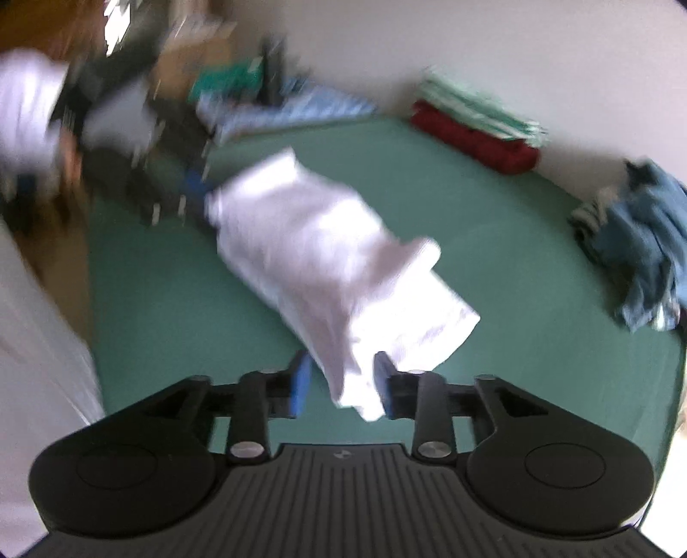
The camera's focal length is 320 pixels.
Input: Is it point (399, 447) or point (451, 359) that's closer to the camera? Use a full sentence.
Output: Between point (399, 447) and point (451, 359), the one closer to the camera is point (399, 447).
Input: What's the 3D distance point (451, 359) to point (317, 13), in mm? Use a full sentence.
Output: Point (317, 13) lies at a distance from point (451, 359) of about 1208 mm.
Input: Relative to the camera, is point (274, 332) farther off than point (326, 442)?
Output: yes
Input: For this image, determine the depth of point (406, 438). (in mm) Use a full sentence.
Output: The distance between the lens and point (406, 438) is 193 mm.
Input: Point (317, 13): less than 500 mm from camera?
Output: no
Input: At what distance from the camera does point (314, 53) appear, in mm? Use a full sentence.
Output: From where the picture was taken, point (314, 53) is about 960 mm away.
